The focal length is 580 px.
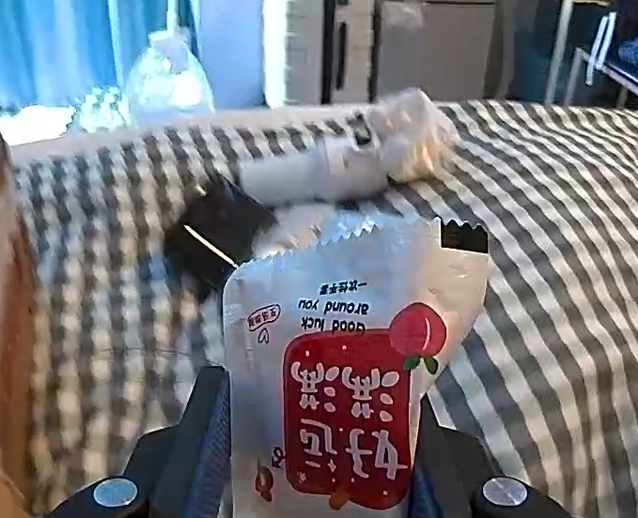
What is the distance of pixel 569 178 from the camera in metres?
0.406

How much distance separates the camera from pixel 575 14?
1.585 m

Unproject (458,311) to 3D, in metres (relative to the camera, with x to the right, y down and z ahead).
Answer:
(0.023, 0.009, 0.095)

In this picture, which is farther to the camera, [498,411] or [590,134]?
[590,134]

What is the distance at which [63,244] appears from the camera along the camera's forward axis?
38.1cm

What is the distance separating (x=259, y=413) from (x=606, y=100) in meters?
1.872

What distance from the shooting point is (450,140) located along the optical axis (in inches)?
16.31

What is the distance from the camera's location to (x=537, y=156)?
0.427 metres

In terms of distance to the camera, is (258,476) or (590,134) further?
(590,134)

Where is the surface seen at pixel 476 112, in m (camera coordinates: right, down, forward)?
(0.139, -0.128, 0.483)

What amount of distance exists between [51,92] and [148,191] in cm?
173.6

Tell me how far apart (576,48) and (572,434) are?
170.5 centimetres

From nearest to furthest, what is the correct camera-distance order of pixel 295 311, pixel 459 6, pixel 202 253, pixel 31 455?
pixel 295 311 < pixel 31 455 < pixel 202 253 < pixel 459 6

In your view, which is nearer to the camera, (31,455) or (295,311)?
(295,311)

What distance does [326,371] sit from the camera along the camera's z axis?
0.323 ft

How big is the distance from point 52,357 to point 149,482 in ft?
0.868

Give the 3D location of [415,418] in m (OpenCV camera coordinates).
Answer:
(0.016, 0.026, 0.091)

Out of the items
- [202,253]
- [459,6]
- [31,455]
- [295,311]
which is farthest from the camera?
[459,6]

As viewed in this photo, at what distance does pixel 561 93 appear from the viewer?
174.6cm

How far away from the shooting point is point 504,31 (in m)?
1.852

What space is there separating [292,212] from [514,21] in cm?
179.9

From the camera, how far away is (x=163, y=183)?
0.428 m

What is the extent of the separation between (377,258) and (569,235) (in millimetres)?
307
